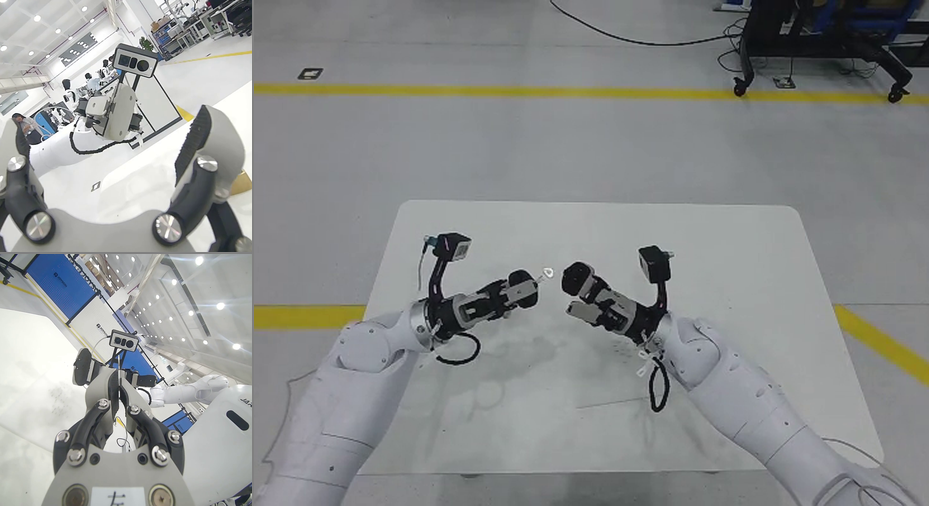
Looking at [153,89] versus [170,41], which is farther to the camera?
[170,41]

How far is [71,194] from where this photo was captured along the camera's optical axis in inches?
91.72

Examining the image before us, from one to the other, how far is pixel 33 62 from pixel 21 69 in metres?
0.528

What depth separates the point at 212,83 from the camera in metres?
2.606

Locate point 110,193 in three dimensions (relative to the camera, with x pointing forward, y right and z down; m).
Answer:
(0.521, -0.042, 0.191)

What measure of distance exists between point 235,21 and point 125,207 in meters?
4.441

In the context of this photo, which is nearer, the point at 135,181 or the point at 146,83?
the point at 135,181

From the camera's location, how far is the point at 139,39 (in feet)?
18.552

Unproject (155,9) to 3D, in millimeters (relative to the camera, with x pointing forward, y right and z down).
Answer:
(4696, 858, -3219)

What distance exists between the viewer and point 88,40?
568.5 centimetres

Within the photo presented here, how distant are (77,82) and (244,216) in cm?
573.8

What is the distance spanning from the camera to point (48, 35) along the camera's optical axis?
16.745 feet

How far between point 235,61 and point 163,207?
313.2 centimetres

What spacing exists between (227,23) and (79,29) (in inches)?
170.80

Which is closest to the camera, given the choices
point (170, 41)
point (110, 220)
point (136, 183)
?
point (110, 220)

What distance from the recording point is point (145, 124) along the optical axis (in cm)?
210.3

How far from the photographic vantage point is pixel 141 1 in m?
4.555

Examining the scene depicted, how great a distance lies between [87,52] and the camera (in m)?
5.511

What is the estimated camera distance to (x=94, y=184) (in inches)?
87.83

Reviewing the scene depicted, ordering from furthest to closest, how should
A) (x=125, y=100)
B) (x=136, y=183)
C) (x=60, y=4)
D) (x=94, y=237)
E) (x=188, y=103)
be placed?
(x=60, y=4), (x=188, y=103), (x=136, y=183), (x=125, y=100), (x=94, y=237)

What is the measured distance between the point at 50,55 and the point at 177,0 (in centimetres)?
463.8

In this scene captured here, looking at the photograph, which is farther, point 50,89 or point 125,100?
point 50,89

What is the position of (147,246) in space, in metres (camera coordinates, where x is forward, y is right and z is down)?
(0.059, 0.007, 0.037)
